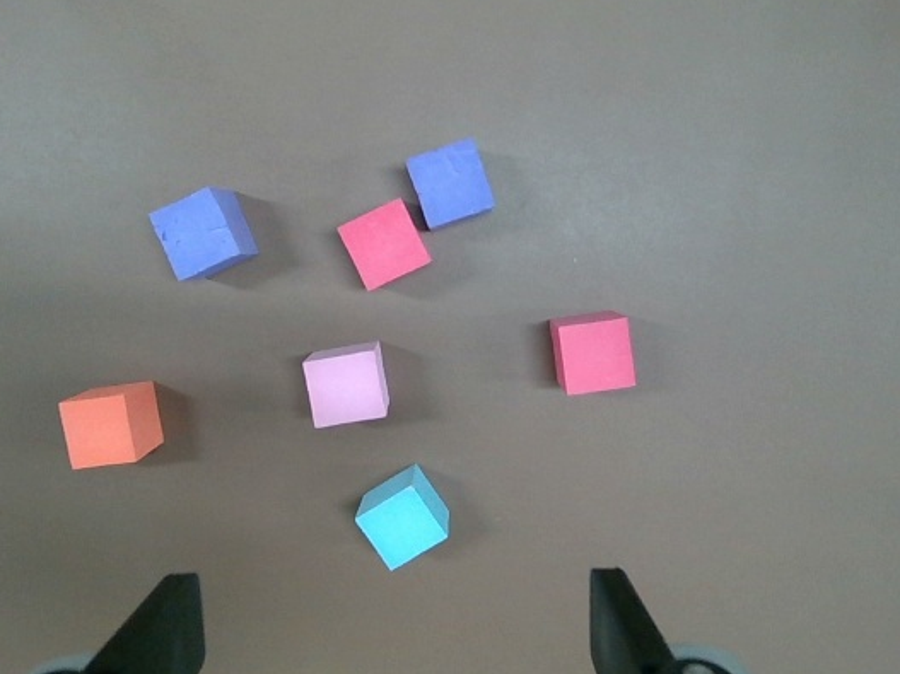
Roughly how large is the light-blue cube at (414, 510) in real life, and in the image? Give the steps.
Physical span ≈ 7.5 cm
Edges: (370, 540), (438, 495)
Apparent span = sqrt((438 - 370)^2 + (540 - 495)^2) = 82 px
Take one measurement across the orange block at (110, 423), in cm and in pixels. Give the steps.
Physical span ≈ 6.6 cm
Edges: (106, 388), (116, 463)
Apparent span = sqrt((116 - 106)^2 + (463 - 388)^2) = 76 px
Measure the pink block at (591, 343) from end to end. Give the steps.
Physical span ≈ 6.6 cm
Edges: (588, 315), (598, 391)
Apparent span = sqrt((598 - 588)^2 + (391 - 315)^2) = 77 px
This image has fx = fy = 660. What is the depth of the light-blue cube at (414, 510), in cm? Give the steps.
Depth = focal length * physical span / apparent span = 660 * 7.5 / 82 = 60.4 cm
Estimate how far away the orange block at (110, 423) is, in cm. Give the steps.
Depth = focal length * physical span / apparent span = 660 * 6.6 / 76 = 57.3 cm
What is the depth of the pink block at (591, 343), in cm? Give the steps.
Depth = focal length * physical span / apparent span = 660 * 6.6 / 77 = 56.6 cm
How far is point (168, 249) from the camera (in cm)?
55.6
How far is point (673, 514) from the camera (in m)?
0.636
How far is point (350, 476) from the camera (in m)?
0.641
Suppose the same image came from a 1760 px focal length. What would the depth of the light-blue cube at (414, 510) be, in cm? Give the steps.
Depth = focal length * physical span / apparent span = 1760 * 7.5 / 82 = 161.0 cm
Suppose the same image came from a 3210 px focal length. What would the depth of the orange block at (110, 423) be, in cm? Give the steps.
Depth = focal length * physical span / apparent span = 3210 * 6.6 / 76 = 278.8 cm
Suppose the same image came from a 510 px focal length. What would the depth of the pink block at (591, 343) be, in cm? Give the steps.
Depth = focal length * physical span / apparent span = 510 * 6.6 / 77 = 43.7 cm
